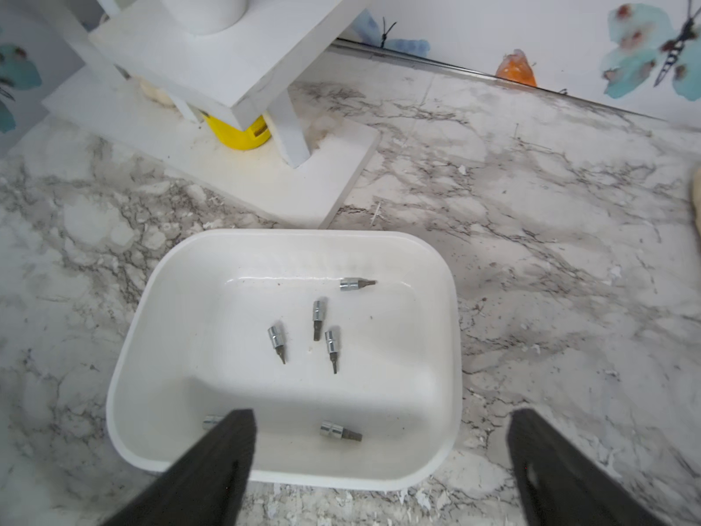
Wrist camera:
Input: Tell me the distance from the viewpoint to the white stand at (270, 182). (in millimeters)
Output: 337 millimeters
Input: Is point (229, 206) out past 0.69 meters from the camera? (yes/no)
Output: No
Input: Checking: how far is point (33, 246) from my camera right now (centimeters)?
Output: 36.2 centimeters
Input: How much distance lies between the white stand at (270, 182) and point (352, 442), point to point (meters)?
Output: 0.256 meters
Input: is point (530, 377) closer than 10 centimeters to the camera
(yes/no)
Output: No
